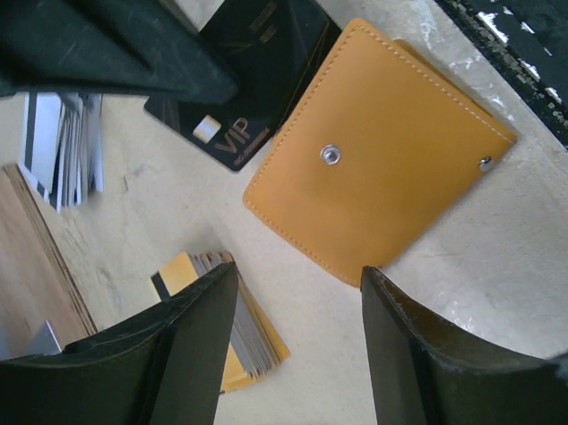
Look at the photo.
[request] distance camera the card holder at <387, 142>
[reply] 16.2 centimetres from the camera.
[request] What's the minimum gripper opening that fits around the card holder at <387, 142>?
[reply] I'd estimate 10.3 centimetres.
